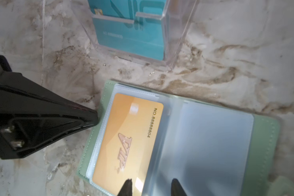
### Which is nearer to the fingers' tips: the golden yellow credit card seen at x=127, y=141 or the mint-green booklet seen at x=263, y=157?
The golden yellow credit card

